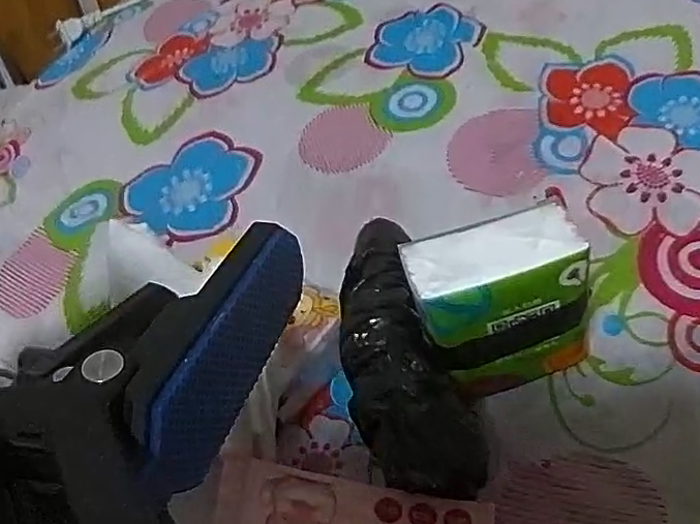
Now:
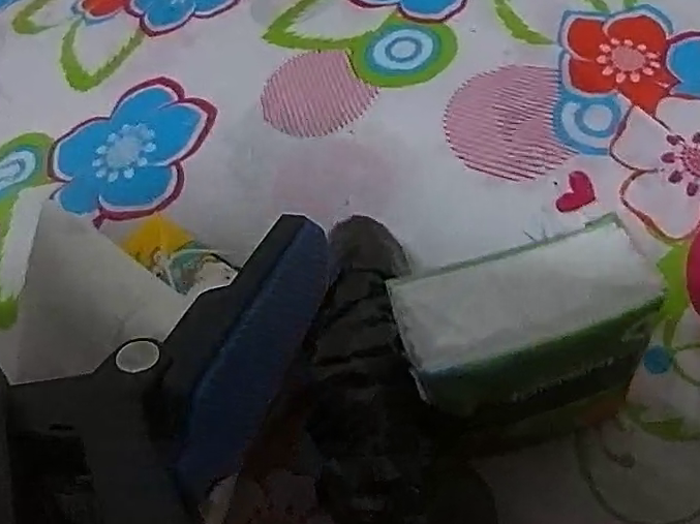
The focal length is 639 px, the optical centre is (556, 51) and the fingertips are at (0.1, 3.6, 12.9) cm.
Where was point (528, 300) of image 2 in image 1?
[498, 254]
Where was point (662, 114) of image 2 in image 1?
[622, 140]
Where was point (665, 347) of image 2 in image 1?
[619, 315]
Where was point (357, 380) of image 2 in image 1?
[378, 325]
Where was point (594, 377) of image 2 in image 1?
[550, 320]
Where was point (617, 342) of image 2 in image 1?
[560, 285]
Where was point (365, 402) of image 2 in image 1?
[383, 339]
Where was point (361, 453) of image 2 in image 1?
[377, 370]
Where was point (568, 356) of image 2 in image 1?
[525, 294]
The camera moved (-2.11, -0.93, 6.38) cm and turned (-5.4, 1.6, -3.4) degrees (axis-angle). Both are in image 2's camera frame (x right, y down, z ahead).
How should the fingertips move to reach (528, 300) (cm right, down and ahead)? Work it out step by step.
In image 1: (498, 254)
Lens distortion: small
With the camera's turn undone = (498, 254) rotated by (5.4, -1.6, 3.4) degrees = (472, 186)
Disparity in y = 186 - 300 = -114 px
Pixels from centre = 186 - 51 = 135 px
Depth = (focal length · move down - pixels from centre · move ahead) / disparity = (639 · (-0.93) - 135 · 6.38) / (-114) = (-594.27 - 861.3) / (-114) = -1455.57 / (-114) = 12.8 cm
Right of the camera ≈ -0.6 cm
Down from the camera ≈ 5.3 cm
Offset = (right, down, depth) - fingertips = (-0.6, 5.3, 12.8) - (0.1, 3.6, 12.9) = (-0.7, 1.7, -0.1) cm
Would the fingertips close on that exact spot? maybe
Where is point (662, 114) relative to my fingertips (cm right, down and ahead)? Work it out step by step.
In image 1: (622, 140)
Lens distortion: small
With the camera's turn undone = (622, 140) rotated by (5.4, -1.6, 3.4) degrees = (600, 82)
Disparity in x = 600 - 662 = -62 px
Pixels from centre = 600 - 556 = 44 px
Depth = (focal length · move right - pixels from centre · move ahead) / disparity = (639 · (-2.11) - 44 · 6.38) / (-62) = (-1348.29 - 280.72) / (-62) = -1629.01 / (-62) = 26.3 cm
Right of the camera = (x - centre x) · depth / focal length = (662 - 556) · 26.3 / 639 = 4.4 cm
Down from the camera = (y - centre y) · depth / focal length = (114 - 51) · 26.3 / 639 = 2.6 cm
Offset = (right, down, depth) - fingertips = (4.4, 2.6, 26.3) - (0.1, 3.6, 12.9) = (4.3, -1.0, 13.4) cm
Would the fingertips close on that exact spot? no
